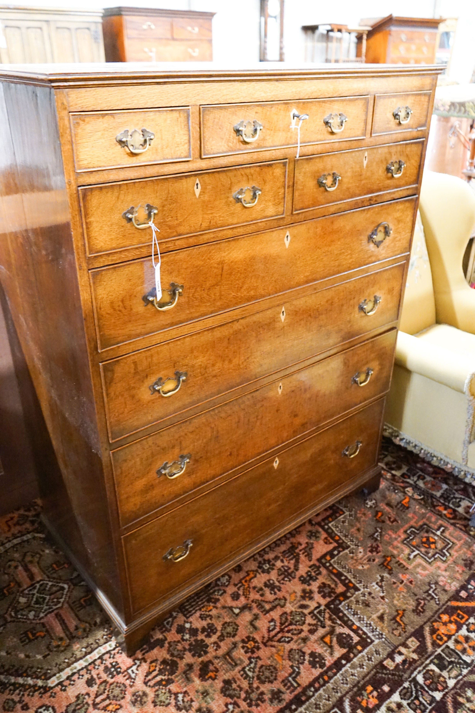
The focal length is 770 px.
The Euclidean distance from the white string on tag at pixel (x=153, y=260) to the oak drawer front at pixel (x=244, y=269) measures 28 centimeters.
From one end to the other, the white string on tag at pixel (x=153, y=260) is roughly 18 centimeters.
